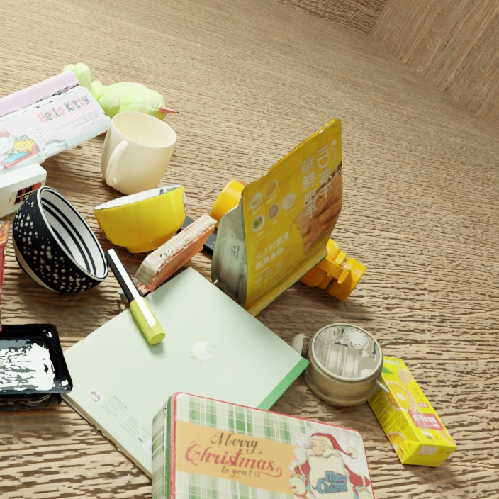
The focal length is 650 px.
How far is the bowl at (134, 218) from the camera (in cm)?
82.2
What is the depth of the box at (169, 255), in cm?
79.5
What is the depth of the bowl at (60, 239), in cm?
70.4
